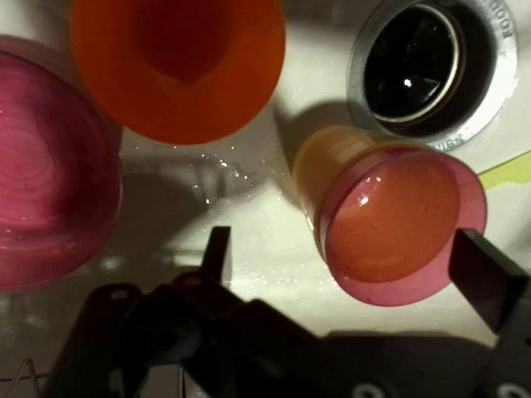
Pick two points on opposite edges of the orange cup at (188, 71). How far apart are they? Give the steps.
Actual size ≈ 7.3 cm
Edge pixels: (80, 71), (280, 71)
Apparent size = 280 - 80 = 200 px
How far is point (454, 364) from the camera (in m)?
0.09
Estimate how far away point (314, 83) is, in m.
0.25
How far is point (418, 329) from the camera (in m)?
0.30
